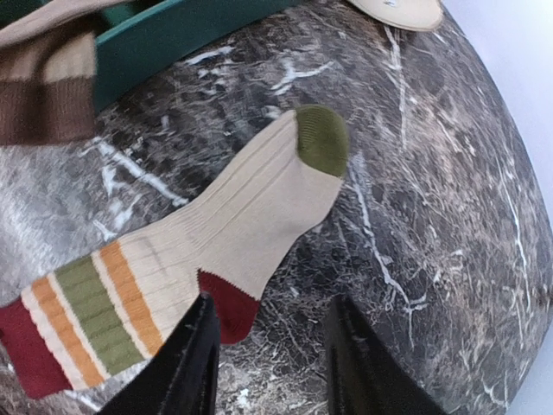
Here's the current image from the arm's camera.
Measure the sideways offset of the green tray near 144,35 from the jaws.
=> 6.8 cm to the left
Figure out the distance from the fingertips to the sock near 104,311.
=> 14.7 cm
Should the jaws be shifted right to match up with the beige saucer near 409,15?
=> Yep
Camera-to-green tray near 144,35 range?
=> 12.9 cm
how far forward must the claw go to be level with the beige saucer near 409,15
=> 30.0 cm
